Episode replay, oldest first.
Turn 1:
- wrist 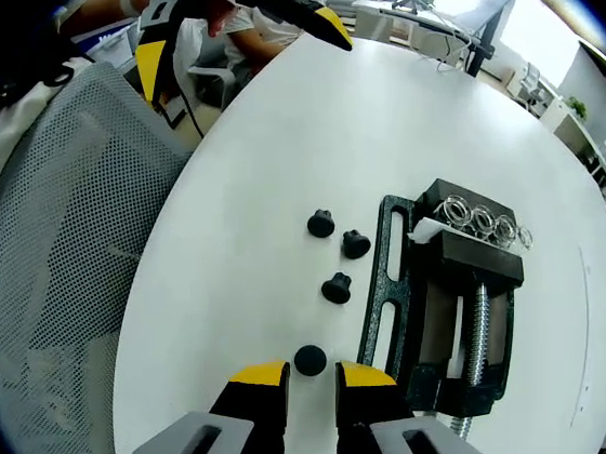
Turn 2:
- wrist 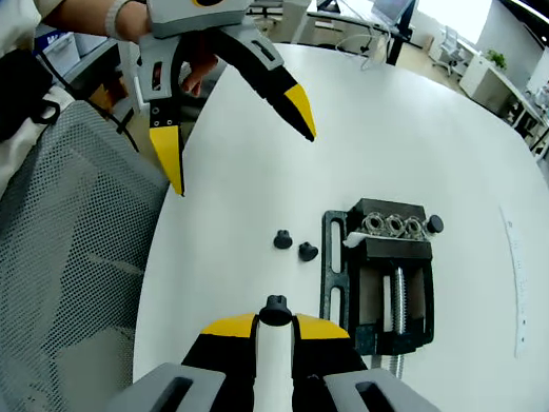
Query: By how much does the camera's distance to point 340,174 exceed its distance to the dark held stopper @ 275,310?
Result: 162 mm
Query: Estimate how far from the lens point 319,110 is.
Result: 339 mm
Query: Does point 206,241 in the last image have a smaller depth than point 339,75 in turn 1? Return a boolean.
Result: true
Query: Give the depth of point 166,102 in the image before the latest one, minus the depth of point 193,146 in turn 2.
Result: 1028 mm
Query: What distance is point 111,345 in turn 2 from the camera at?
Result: 166 mm
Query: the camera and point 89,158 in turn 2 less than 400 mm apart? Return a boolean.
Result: true
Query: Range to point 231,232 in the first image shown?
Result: 167 mm
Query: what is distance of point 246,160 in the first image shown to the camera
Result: 201 mm
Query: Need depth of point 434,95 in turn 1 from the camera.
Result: 277 mm
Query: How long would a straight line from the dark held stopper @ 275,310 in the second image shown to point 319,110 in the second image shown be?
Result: 321 mm
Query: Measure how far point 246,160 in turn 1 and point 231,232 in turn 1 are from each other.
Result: 74 mm
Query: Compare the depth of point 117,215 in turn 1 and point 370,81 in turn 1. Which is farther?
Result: point 370,81 in turn 1
